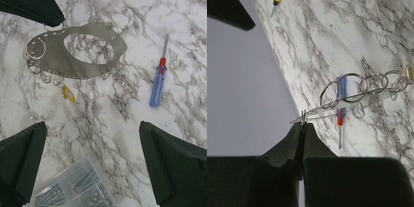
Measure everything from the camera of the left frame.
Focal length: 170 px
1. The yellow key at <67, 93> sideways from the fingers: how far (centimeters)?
Left: 6.6 cm.
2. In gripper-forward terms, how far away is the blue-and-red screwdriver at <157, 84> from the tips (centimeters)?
~18.8 cm.
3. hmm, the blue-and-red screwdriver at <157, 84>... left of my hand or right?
Right.
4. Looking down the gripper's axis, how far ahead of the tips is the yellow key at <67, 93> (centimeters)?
~19.7 cm.
